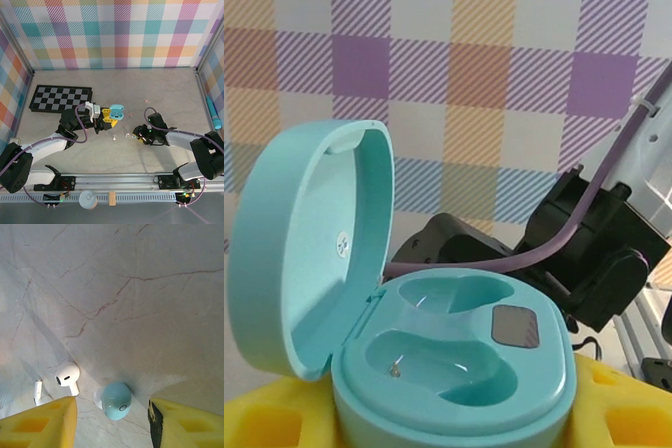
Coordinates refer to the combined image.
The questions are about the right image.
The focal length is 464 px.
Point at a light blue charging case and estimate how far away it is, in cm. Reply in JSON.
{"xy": [458, 371], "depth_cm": 8.2}
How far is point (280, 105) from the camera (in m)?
0.72
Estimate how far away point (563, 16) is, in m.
0.63
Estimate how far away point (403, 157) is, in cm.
72.6
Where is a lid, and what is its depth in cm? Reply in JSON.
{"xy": [305, 247], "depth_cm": 8.8}
